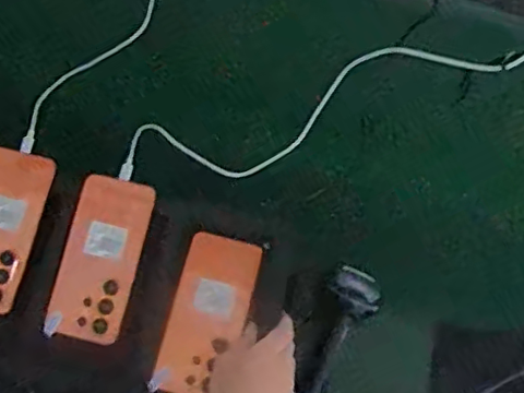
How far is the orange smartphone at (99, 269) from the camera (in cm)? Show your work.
Opposite edges: (123, 180), (78, 339)
True size across the view ≈ 17.3 cm
Size in pixels = √((123 - 78)² + (339 - 180)²) = 165 px
Focal length ≈ 630 px
Distance = focal length × true size / size in pixels = 630 × 17.3 / 165 = 66.1 cm
